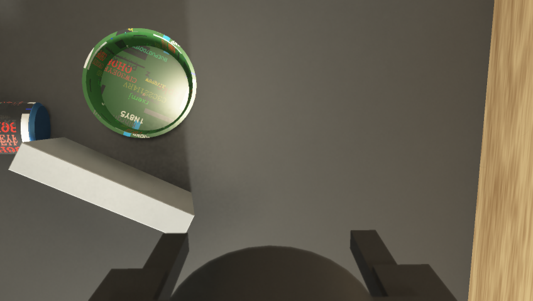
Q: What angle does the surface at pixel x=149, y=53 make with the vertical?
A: 90 deg
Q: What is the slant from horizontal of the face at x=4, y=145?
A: 41 deg
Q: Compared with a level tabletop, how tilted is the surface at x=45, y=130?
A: 90 deg
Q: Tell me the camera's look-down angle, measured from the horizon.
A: 77 deg
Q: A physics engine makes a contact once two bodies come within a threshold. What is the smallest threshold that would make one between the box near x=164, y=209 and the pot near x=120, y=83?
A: 42 mm
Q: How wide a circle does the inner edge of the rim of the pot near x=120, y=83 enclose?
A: 127 mm
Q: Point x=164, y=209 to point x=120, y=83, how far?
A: 214 mm
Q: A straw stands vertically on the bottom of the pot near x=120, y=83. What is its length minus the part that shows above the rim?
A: 66 mm
